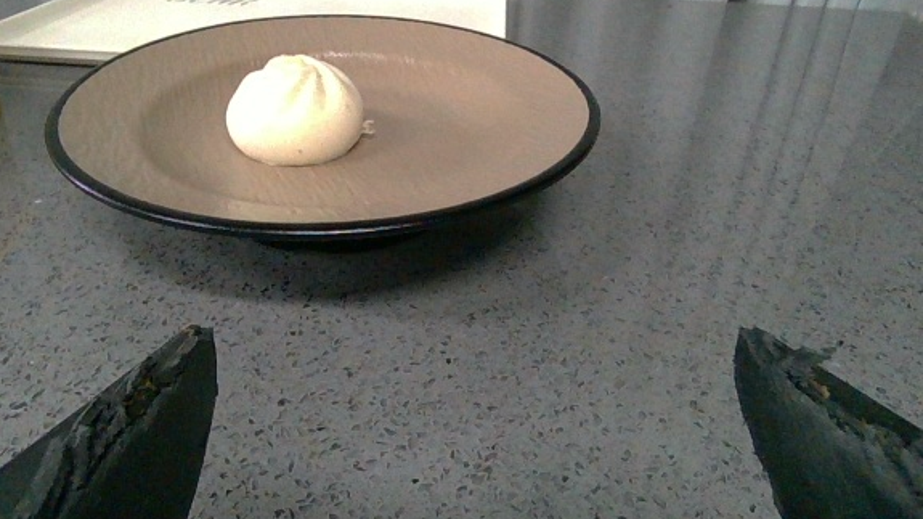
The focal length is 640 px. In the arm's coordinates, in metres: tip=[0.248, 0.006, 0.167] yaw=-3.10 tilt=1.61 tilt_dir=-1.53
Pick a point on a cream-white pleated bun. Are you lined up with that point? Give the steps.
Cream-white pleated bun: pixel (296, 110)
Going straight down, the gripper lands: below the picture
Offset right in the picture ≈ -0.053 m
Offset up in the picture ≈ 0.160 m
Picture right, in the arm's axes = (cos(yaw), sin(yaw)) = (cos(-3.10), sin(-3.10)) = (-0.999, -0.042)
Picture up, in the arm's axes = (-sin(yaw), cos(yaw)) = (0.042, -0.999)
Move = offset right * picture right + offset up * picture up = -0.053 * (-0.999, -0.042) + 0.160 * (0.042, -0.999) = (0.060, -0.158) m
Goal = tip + move = (0.248, 0.006) + (0.060, -0.158) = (0.308, -0.152) m
Length of the move = sqrt(0.060^2 + (-0.158)^2) = 0.169 m
Lined up (within 0.02 m)? 0.169 >= 0.02, so no
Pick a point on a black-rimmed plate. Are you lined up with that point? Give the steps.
Black-rimmed plate: pixel (458, 114)
Going straight down, the gripper lands: below the picture
Offset right in the picture ≈ 0.014 m
Offset up in the picture ≈ 0.215 m
Picture right, in the arm's axes = (cos(yaw), sin(yaw)) = (cos(-3.10), sin(-3.10)) = (-0.999, -0.042)
Picture up, in the arm's axes = (-sin(yaw), cos(yaw)) = (0.042, -0.999)
Move = offset right * picture right + offset up * picture up = 0.014 * (-0.999, -0.042) + 0.215 * (0.042, -0.999) = (-0.005, -0.215) m
Goal = tip + move = (0.248, 0.006) + (-0.005, -0.215) = (0.243, -0.209) m
Length of the move = sqrt((-0.005)^2 + (-0.215)^2) = 0.215 m
Lined up (within 0.02 m)? 0.215 >= 0.02, so no
